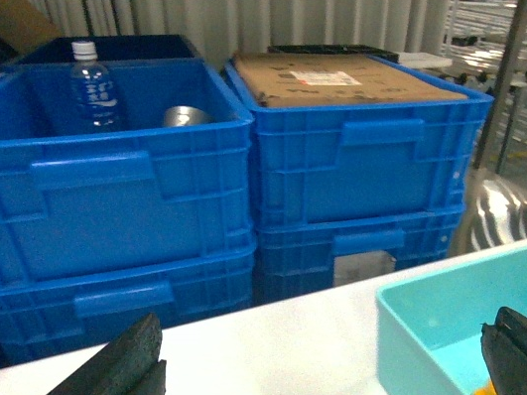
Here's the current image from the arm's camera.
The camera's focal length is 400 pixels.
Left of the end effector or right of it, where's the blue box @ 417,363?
right
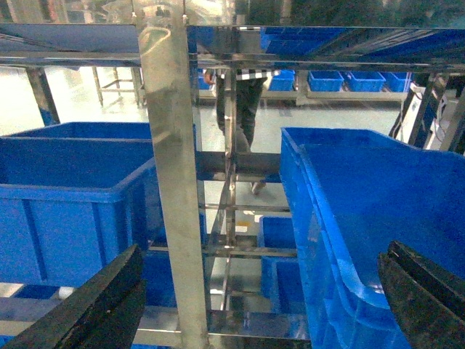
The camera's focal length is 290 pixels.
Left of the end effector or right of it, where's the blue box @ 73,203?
left
